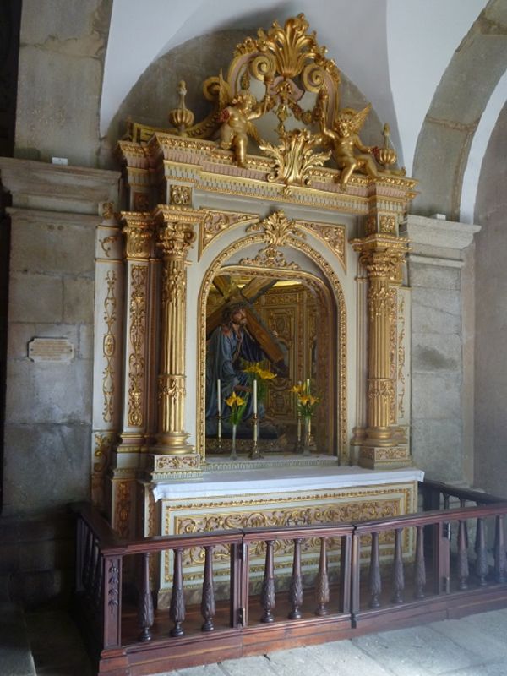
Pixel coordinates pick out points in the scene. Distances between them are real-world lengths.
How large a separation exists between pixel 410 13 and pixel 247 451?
11.8 feet

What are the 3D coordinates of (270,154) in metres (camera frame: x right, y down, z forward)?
(0.13, -1.36, 4.83)

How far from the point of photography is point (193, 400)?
4625 mm

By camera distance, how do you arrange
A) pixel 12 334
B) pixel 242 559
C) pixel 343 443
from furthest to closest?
pixel 343 443, pixel 12 334, pixel 242 559

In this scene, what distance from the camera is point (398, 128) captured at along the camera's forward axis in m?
5.45

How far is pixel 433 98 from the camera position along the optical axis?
540 centimetres

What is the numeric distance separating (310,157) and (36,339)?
239 centimetres

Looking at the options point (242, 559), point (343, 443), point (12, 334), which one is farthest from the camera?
point (343, 443)

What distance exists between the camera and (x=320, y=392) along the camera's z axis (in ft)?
17.4

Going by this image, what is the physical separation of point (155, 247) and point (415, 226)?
224 centimetres

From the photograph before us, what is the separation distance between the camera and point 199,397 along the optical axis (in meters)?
4.64

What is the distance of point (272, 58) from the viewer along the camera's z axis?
4.85 m

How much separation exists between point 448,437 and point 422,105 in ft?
9.12

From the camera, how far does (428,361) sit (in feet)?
17.9

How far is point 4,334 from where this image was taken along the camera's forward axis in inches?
168

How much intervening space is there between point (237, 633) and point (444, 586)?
1.38 m

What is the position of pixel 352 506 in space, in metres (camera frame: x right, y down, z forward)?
(0.71, 1.21, 4.69)

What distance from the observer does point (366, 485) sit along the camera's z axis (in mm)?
4738

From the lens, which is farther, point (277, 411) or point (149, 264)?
point (277, 411)

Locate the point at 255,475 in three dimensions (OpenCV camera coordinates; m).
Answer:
(0.01, 0.97, 4.60)

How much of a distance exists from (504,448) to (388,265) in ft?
6.01

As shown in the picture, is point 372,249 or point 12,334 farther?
point 372,249
